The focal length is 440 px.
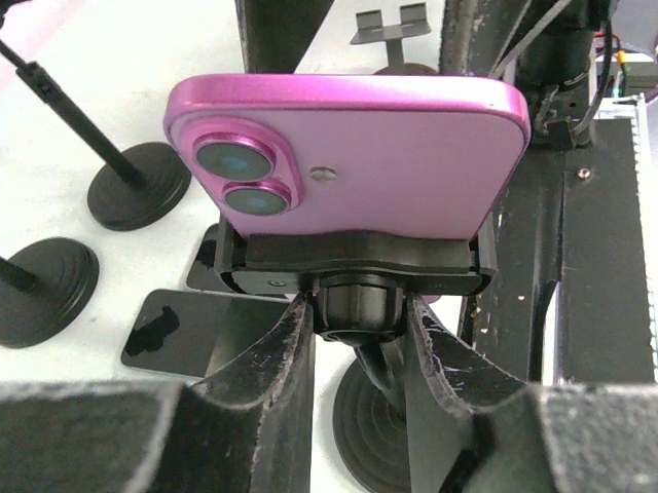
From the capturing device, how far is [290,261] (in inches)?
4.74

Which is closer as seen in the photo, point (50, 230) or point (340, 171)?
point (340, 171)

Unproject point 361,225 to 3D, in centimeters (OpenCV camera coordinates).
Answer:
(0.9, -0.5, 11.5)

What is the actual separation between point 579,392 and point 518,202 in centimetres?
36.4

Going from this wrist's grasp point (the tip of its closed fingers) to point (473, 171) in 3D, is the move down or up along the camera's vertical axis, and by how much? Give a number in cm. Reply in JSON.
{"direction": "up", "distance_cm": 3.4}

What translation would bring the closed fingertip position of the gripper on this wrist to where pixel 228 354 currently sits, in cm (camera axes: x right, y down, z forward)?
(-9.1, 6.8, 20.9)

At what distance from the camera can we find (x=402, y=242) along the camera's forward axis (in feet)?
0.384

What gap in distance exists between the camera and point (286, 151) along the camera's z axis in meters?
0.089

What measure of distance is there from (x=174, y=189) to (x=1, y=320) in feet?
0.635

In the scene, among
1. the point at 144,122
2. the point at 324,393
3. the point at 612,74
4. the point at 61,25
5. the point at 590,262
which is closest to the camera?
the point at 324,393

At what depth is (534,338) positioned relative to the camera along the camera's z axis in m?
0.305

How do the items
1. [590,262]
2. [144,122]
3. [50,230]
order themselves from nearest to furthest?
[590,262], [50,230], [144,122]

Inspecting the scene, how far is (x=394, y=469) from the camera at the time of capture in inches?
11.04

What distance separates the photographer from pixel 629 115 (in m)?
0.378

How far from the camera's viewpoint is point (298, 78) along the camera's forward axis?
3.09 inches

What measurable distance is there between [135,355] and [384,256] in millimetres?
328

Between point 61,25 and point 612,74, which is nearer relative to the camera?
point 612,74

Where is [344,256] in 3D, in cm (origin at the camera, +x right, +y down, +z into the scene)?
(0.4, 0.3, 11.7)

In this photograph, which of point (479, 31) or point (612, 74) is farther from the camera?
point (612, 74)

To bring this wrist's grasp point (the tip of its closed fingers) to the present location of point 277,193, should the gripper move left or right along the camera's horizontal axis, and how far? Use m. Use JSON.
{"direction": "left", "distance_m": 0.024}

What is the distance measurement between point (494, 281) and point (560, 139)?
0.150 metres

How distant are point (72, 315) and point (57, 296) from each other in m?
0.024

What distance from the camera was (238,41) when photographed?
615mm

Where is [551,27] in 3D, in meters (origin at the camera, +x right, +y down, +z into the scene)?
(0.182, -0.179, 0.342)

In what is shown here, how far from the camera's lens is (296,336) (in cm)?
10.4

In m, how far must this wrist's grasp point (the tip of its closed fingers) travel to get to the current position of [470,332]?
0.199

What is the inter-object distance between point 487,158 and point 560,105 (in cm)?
36.9
